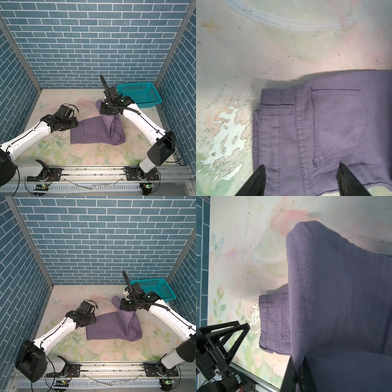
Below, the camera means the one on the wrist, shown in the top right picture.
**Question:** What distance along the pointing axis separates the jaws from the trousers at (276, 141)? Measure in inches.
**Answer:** Still 2.8 in.

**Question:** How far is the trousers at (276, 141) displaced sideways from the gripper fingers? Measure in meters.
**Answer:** 0.038 m left, approximately.

